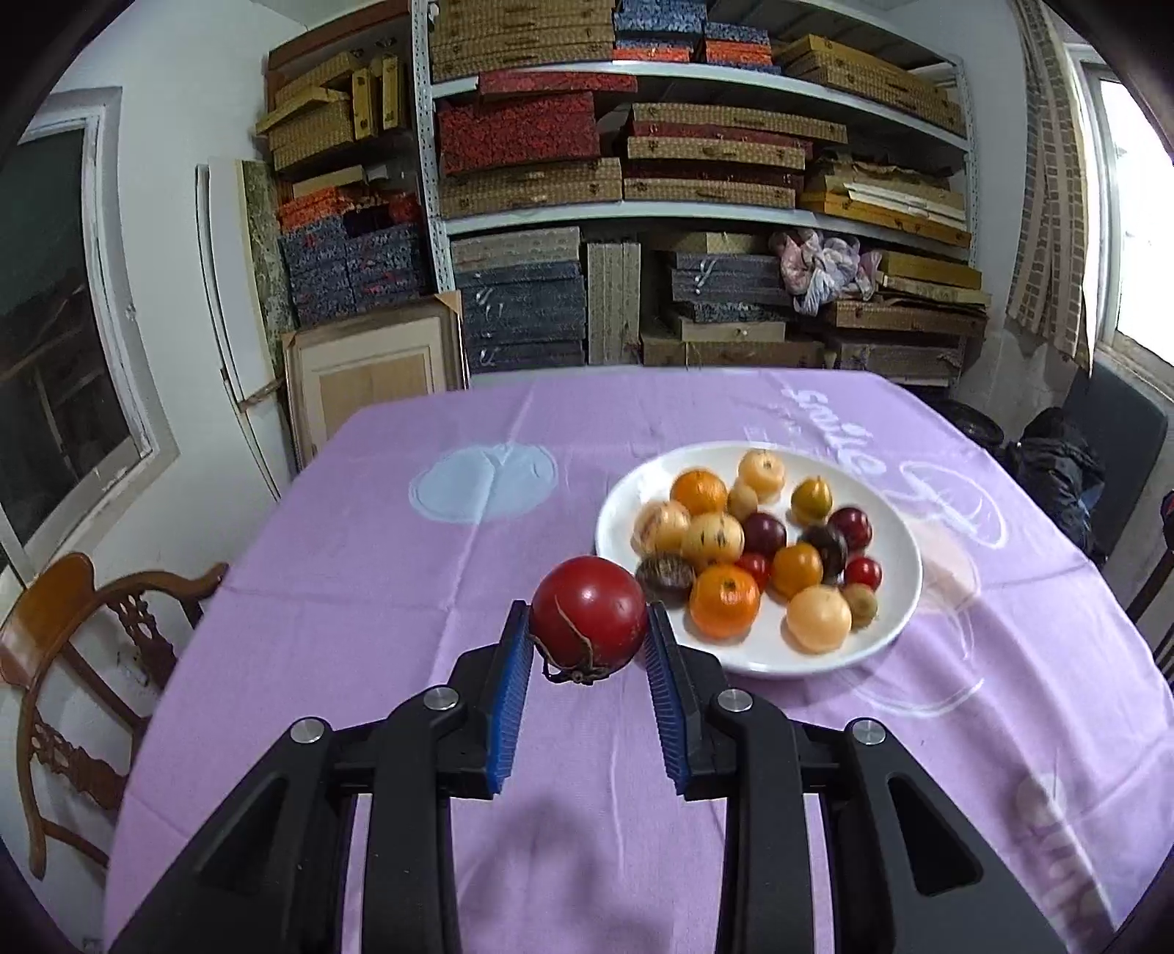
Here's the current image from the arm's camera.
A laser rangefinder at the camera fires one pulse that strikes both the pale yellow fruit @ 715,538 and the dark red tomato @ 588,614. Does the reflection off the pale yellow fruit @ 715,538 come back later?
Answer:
yes
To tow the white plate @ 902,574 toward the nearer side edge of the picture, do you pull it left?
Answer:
no
